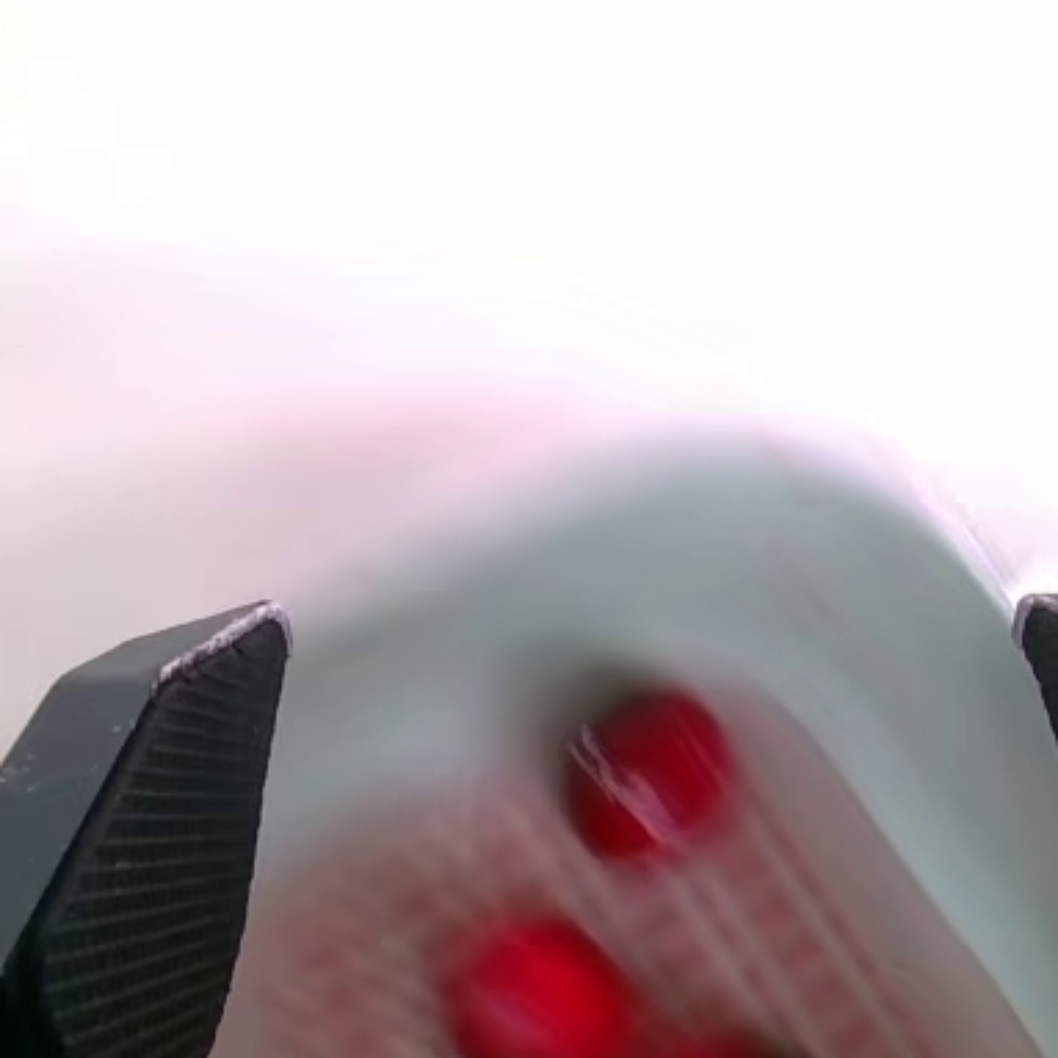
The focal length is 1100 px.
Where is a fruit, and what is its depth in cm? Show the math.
Pixel: (537, 1004)
Edges: (446, 1006), (633, 1006)
Size in the image = 633 - 446 = 187 px
Actual size ~ 3.1 cm
Depth = focal length * actual size / size in the image = 1100 * 3.1 / 187 = 18.2 cm
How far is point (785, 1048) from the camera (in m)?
0.174
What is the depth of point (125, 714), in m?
0.070
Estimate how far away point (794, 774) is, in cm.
19.4
